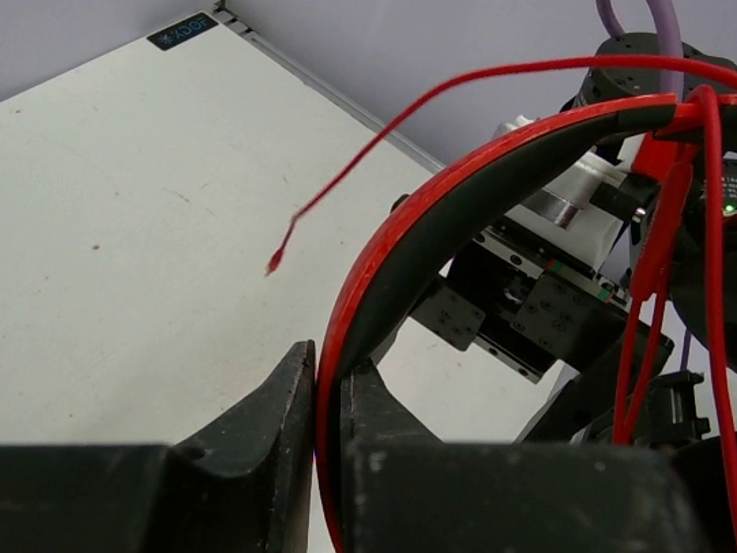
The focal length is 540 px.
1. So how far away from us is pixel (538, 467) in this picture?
Depth: 32 millimeters.
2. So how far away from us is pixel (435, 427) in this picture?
Depth: 550 millimeters.
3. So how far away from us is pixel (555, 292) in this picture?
Depth: 239 millimeters.
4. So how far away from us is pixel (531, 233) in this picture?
Depth: 242 millimeters.
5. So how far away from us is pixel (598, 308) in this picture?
Depth: 230 millimeters.
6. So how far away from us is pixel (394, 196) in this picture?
Depth: 703 millimeters.
